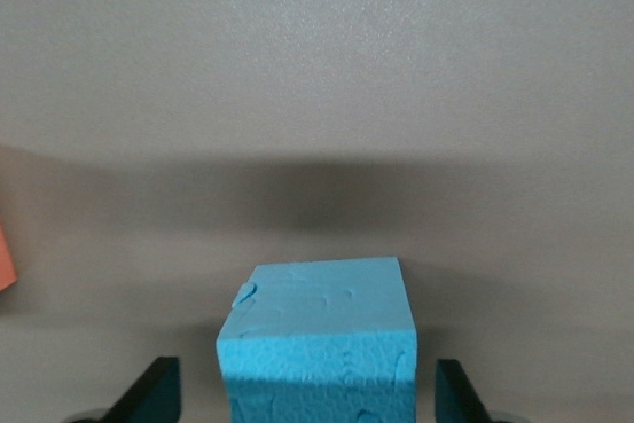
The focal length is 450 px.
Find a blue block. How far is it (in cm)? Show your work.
Position in the image: (317, 345)
Edges: (222, 368), (415, 364)
Size in pixels = sqrt((415 - 222)^2 + (368 - 364)^2) = 193 px
Real size ≈ 5.6 cm
Depth = focal length * real size / size in pixels = 450 * 5.6 / 193 = 13.1 cm
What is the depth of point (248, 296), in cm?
15.9
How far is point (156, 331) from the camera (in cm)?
19.6
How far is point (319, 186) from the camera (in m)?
0.180
